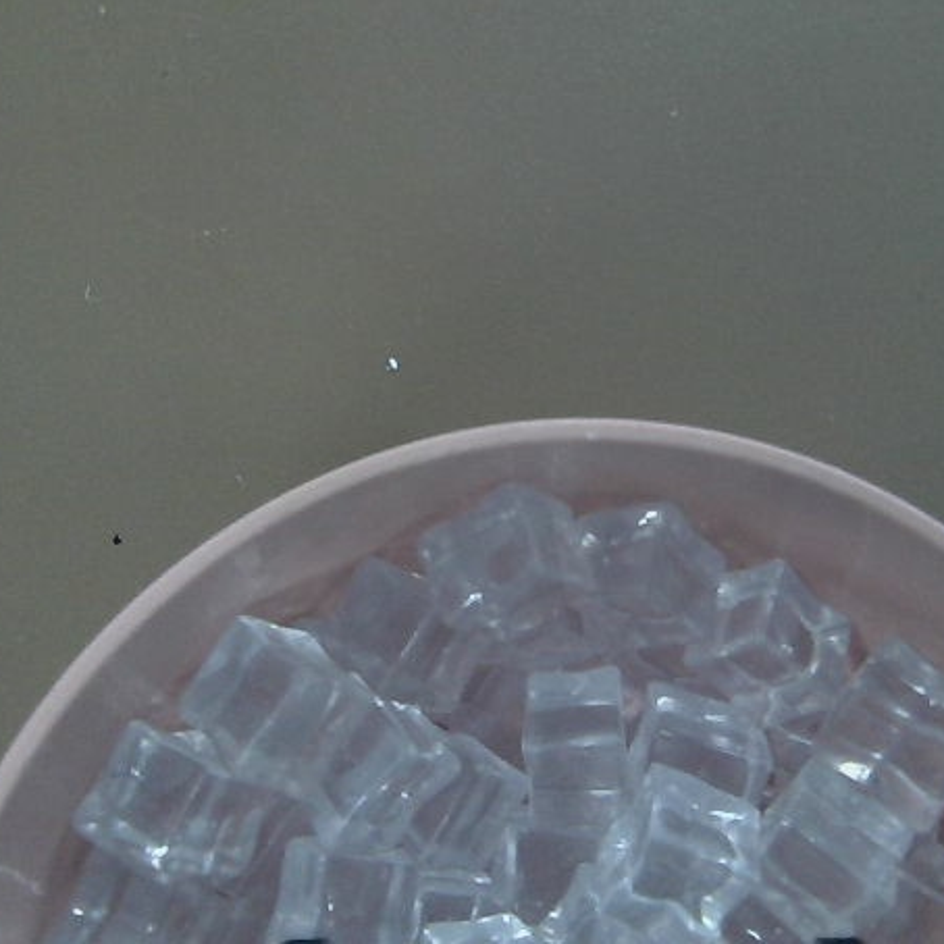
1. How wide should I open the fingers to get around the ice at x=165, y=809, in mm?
31 millimetres
